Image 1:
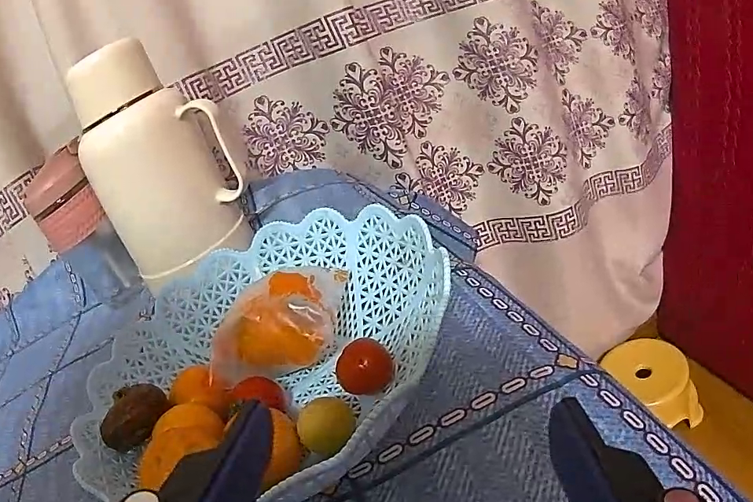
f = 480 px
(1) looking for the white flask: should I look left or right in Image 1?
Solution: left
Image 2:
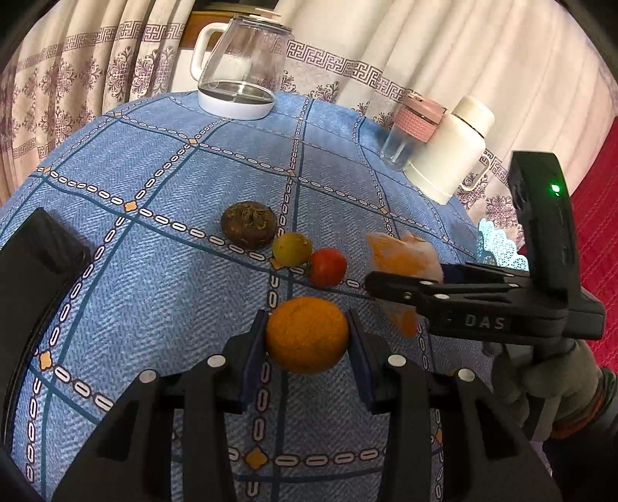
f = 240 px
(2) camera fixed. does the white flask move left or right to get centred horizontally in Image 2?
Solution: left
